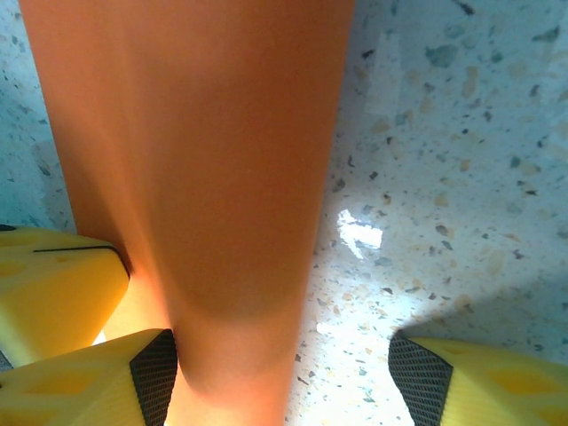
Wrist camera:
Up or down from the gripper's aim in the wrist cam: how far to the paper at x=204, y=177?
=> You need 5 centimeters up.
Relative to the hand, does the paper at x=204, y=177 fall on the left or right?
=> Left!
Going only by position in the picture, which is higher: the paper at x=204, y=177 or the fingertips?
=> In the picture, the paper at x=204, y=177 appears higher than the fingertips.
